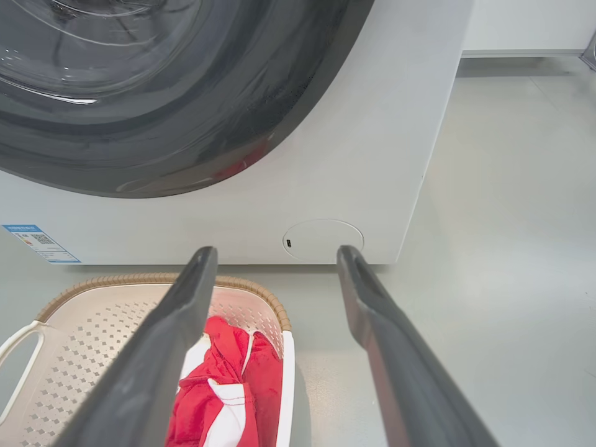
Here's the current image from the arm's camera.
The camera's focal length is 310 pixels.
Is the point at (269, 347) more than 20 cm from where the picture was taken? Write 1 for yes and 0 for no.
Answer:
1
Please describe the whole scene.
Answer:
A white front-loading machine with a large dark round door stands on a pale, smooth floor. In front of it, at the lower left, is a light-coloured basket with small holes and a tan rim, holding some red and white cloth. Two grey gripper fingers reach into view from the bottom.
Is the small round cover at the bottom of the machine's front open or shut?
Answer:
The small round cover is shut.
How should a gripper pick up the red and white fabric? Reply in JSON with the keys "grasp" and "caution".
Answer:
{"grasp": "Reach in from above and pinch a raised fold of the cloth, then lift straight up.", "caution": "Avoid catching the rim or side of the container, and lift slowly so the cloth doesn't snag."}
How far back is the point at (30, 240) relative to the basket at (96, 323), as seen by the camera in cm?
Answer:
Approximately 9.1 cm.
